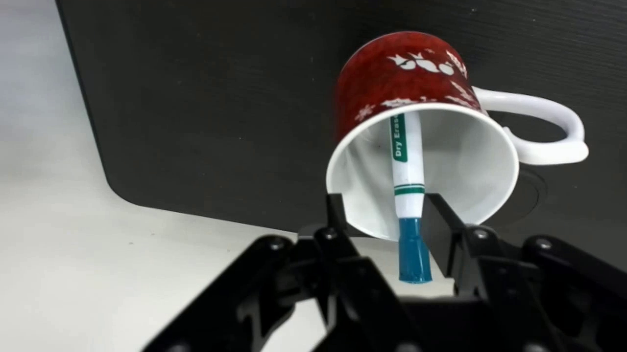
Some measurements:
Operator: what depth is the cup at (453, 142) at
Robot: 22.8 cm
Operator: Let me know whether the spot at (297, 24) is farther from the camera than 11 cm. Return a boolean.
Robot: True
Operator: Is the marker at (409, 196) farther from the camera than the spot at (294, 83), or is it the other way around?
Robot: The spot at (294, 83)
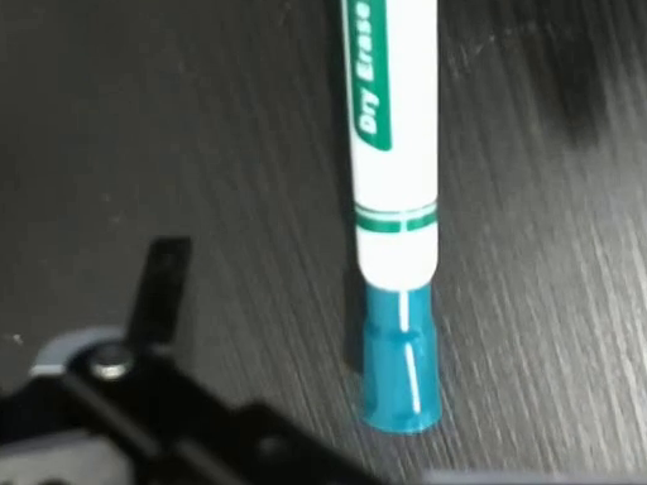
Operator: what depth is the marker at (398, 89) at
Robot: 18.3 cm
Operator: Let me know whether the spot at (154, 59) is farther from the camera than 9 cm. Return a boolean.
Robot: True
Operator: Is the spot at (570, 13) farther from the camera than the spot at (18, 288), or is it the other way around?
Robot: The spot at (18, 288)
